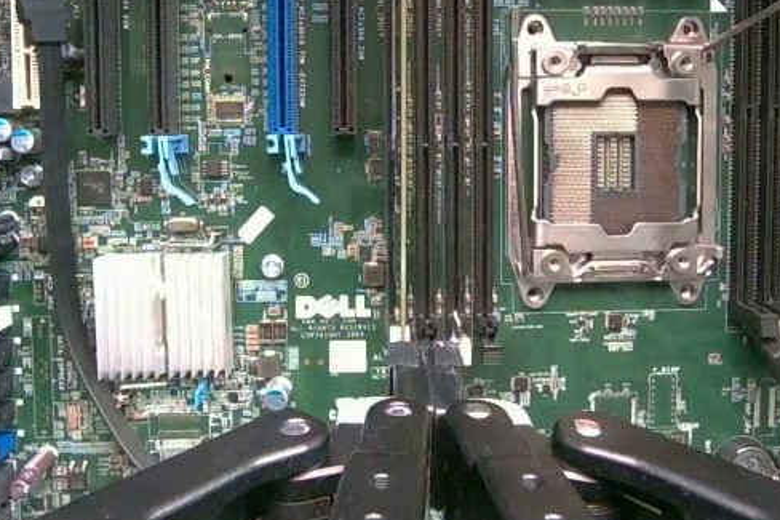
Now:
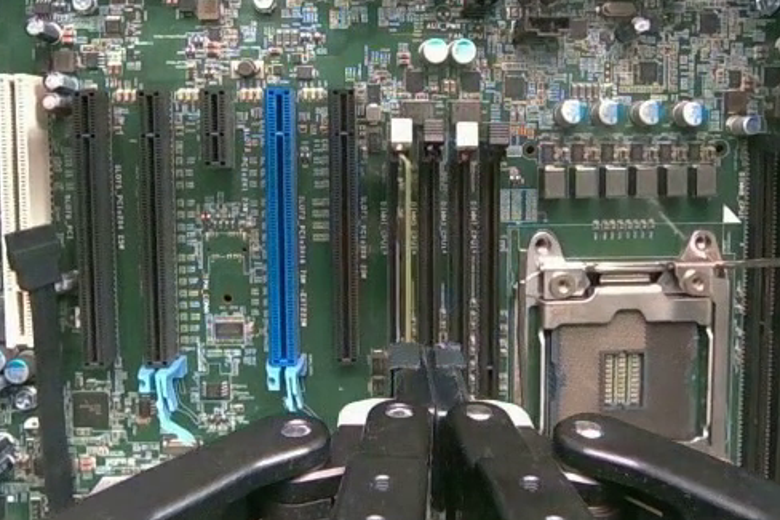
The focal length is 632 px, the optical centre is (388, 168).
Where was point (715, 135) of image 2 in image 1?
out of view
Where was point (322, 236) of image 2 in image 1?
[320, 17]
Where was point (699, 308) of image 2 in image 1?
[688, 88]
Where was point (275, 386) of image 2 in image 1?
[274, 149]
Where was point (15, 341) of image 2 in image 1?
[21, 104]
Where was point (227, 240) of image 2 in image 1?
[229, 21]
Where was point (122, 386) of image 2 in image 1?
[125, 165]
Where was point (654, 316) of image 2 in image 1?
[644, 94]
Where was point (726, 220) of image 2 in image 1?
[713, 8]
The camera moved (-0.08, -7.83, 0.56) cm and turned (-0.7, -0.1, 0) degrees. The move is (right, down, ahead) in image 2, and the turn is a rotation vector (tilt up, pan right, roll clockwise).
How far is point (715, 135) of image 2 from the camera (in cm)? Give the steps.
In image 1: out of view, so can't triangulate
Depth ≈ 21.7 cm
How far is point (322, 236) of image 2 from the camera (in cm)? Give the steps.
In image 1: (320, 17)
Lens distortion: small
With the camera's turn undone = (320, 17) rotated by (0.7, 0.1, 0) degrees = (321, 9)
Disparity in y = 9 - 236 = -227 px
Pixels from centre = 9 - 168 = -159 px
Depth = (focal length · move down - pixels from centre · move ahead) / disparity = (632 · (-7.83) - (-159) · 0.56) / (-227) = (-4948.56 - (-89.04)) / (-227) = -4859.52 / (-227) = 21.4 cm
